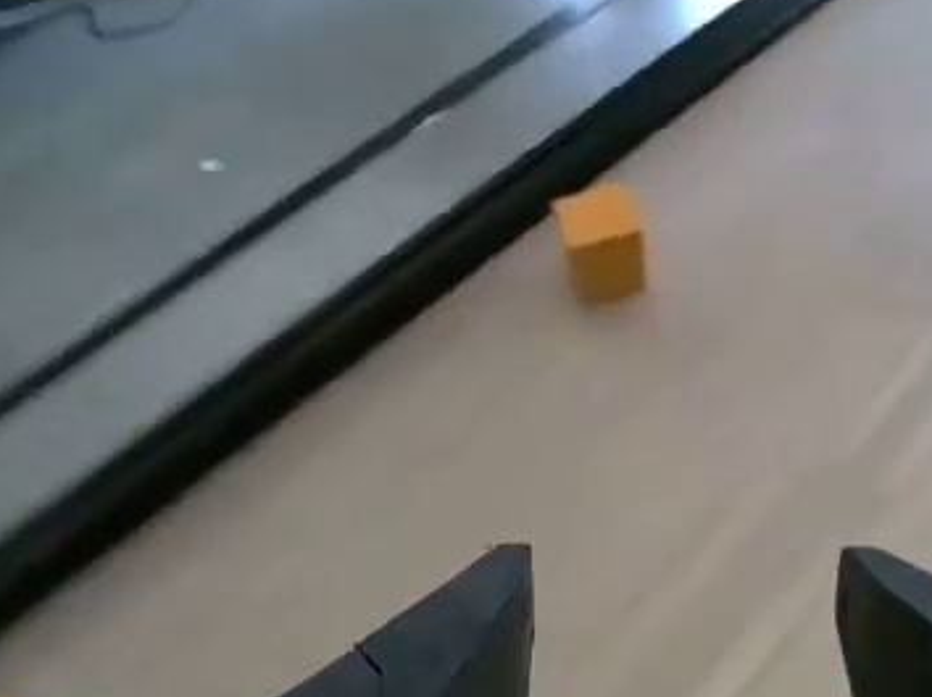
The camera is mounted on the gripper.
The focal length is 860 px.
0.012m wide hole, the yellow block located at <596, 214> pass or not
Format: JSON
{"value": false}
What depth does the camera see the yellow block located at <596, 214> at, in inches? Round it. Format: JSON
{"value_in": 13}
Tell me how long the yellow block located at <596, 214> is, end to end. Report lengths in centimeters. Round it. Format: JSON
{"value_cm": 4}
